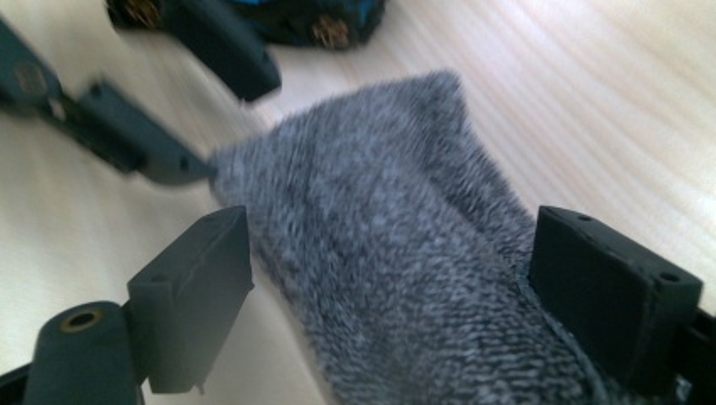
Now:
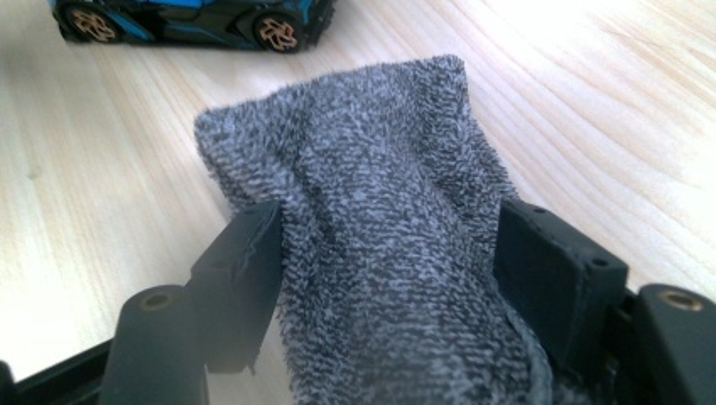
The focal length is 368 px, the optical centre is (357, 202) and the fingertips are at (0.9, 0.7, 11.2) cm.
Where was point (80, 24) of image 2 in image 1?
[131, 10]
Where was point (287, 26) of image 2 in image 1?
[342, 26]
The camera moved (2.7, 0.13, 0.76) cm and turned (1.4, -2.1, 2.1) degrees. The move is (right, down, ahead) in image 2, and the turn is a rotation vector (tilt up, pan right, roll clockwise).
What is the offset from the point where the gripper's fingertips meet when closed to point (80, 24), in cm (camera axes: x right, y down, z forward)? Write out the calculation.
In image 1: (131, 10)
Lens distortion: small
Corrected for the turn = (131, 10) rotated by (-1.4, 2.1, -2.1) degrees = (145, 33)
Disparity in x = 145 - 80 = 65 px
Pixels from centre = 145 - 357 = -212 px
Depth = (focal length × move right - pixels from centre × move ahead) / disparity = (368 × 2.7 - (-212) × 0.76) / 65 = (993.6 - (-161.12)) / 65 = 1154.72 / 65 = 17.8 cm
Right of the camera = (x - centre x) × depth / focal length = (80 - 357) × 17.8 / 368 = -13.4 cm
Down from the camera = (y - centre y) × depth / focal length = (24 - 202) × 17.8 / 368 = -8.6 cm
Offset = (right, down, depth) - fingertips = (-13.4, -8.6, 17.8) - (0.9, 0.7, 11.2) = (-14.3, -9.3, 6.6) cm
If I closed now, would that point be between the fingertips? no
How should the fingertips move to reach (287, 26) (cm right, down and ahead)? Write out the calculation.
In image 1: (342, 26)
Lens distortion: small
Corrected for the turn = (342, 26) rotated by (-1.4, 2.1, -2.1) degrees = (349, 38)
Disparity in x = 349 - 287 = 62 px
Pixels from centre = 349 - 357 = -8 px
Depth = (focal length × move right - pixels from centre × move ahead) / disparity = (368 × 2.7 - (-8) × 0.76) / 62 = (993.6 - (-6.08)) / 62 = 999.68 / 62 = 16.1 cm
Right of the camera = (x - centre x) × depth / focal length = (287 - 357) × 16.1 / 368 = -3.1 cm
Down from the camera = (y - centre y) × depth / focal length = (26 - 202) × 16.1 / 368 = -7.7 cm
Offset = (right, down, depth) - fingertips = (-3.1, -7.7, 16.1) - (0.9, 0.7, 11.2) = (-4.0, -8.4, 4.9) cm
If I closed now, would that point be between the fingertips? no
